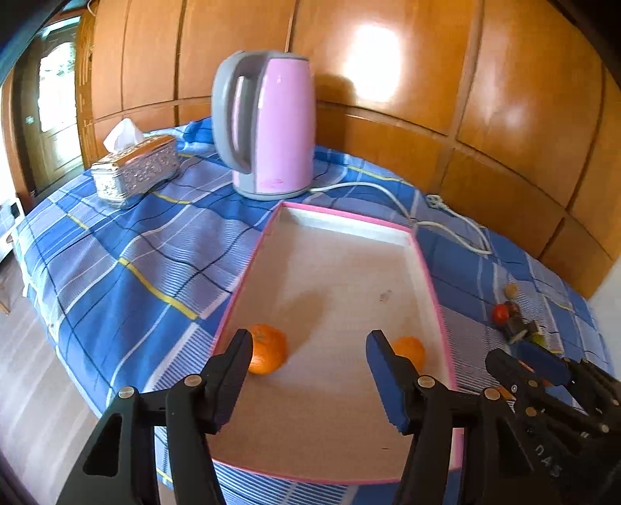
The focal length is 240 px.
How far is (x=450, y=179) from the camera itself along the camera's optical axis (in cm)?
43.7

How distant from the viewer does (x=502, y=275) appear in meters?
0.32

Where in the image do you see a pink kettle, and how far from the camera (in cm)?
(272, 124), 28.9 cm

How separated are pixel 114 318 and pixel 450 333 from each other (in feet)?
1.18

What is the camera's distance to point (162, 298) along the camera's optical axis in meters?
0.21

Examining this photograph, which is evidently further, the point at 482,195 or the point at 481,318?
the point at 482,195

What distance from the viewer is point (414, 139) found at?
0.42 m

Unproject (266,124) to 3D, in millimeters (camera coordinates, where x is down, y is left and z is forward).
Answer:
(-205, 59, 286)

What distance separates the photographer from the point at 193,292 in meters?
0.21

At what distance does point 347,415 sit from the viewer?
0.15 metres

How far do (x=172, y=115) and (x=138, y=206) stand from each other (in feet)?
1.49

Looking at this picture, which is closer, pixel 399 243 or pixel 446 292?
pixel 446 292

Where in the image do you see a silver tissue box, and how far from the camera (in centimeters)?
(136, 175), 32.5 centimeters

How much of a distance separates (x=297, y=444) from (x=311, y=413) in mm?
27

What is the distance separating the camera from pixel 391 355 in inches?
3.44

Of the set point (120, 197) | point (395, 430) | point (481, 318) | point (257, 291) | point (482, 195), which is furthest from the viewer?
point (482, 195)

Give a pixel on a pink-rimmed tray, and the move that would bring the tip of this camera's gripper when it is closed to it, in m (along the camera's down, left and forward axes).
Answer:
(418, 258), offset (-0.049, -0.134, 0.139)

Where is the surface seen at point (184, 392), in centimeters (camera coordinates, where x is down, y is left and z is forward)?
(4.0, 4.0, 6.3)

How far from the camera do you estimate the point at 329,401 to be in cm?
16.2

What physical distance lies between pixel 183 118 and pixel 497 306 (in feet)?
2.91
